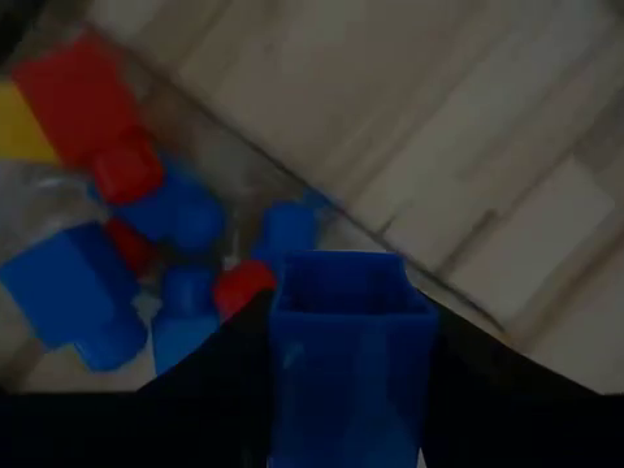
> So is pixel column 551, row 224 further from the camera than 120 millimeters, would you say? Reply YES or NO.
YES
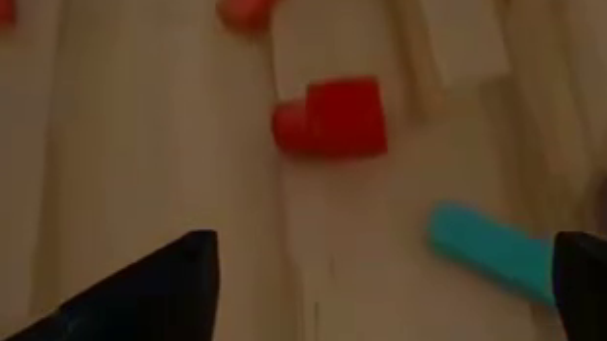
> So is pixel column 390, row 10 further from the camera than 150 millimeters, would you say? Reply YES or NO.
YES
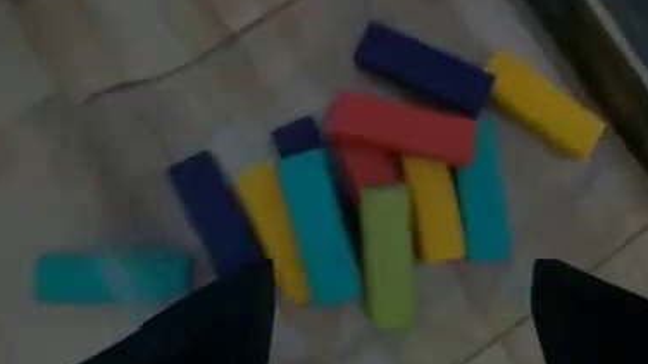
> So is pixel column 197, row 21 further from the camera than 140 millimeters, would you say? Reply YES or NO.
YES
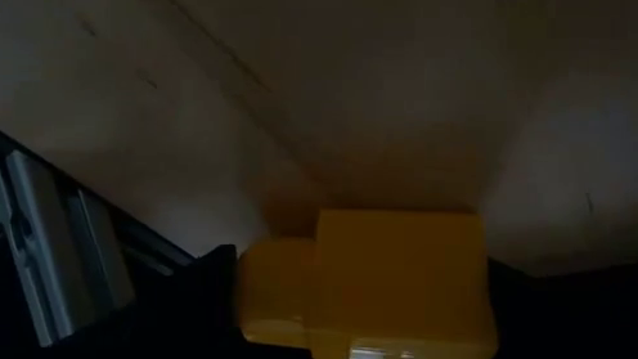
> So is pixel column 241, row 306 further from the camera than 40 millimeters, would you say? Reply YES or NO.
YES
